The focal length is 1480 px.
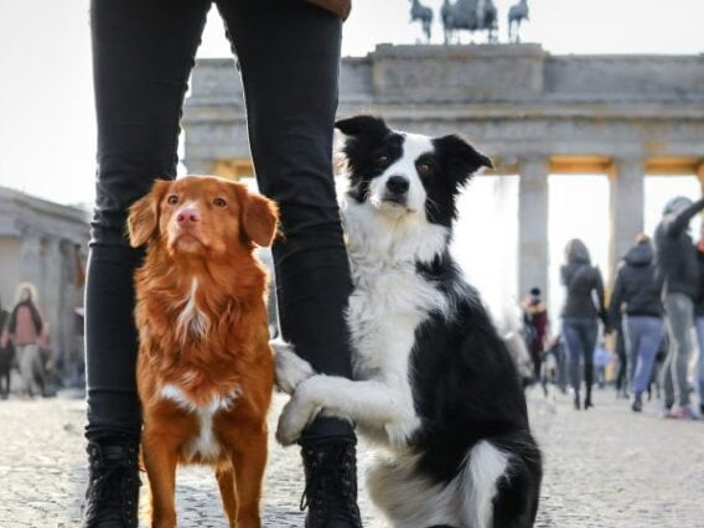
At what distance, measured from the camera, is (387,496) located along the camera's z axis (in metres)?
3.77

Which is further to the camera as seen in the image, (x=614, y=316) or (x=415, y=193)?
(x=614, y=316)

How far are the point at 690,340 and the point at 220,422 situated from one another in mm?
10779

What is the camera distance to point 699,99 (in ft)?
151

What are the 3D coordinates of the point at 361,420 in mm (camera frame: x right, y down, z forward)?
(22, 369, 3494)

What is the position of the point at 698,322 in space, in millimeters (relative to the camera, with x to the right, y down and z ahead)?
(2965, 504, 12726)

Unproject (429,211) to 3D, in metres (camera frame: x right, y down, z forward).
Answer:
(0.20, -0.14, 3.88)

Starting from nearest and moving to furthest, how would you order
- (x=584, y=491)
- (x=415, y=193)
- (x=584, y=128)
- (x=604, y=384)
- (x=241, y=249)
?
(x=241, y=249) → (x=415, y=193) → (x=584, y=491) → (x=604, y=384) → (x=584, y=128)

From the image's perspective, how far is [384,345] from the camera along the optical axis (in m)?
3.58

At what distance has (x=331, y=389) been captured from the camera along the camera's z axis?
3.42 m

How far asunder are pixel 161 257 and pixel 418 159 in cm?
96

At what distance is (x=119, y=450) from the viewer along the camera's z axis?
10.9 ft

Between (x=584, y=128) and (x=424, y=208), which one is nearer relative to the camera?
(x=424, y=208)

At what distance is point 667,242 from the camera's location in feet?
42.1

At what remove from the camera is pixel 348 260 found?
145 inches

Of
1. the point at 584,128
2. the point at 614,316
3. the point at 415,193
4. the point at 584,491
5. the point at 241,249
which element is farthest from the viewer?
the point at 584,128

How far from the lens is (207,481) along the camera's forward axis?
5449 millimetres

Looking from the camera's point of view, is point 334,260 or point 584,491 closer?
point 334,260

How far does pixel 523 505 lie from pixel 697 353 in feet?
32.5

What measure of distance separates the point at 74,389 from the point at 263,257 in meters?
27.4

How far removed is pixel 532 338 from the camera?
1898cm

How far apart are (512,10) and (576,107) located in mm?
6055

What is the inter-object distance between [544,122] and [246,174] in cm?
1043
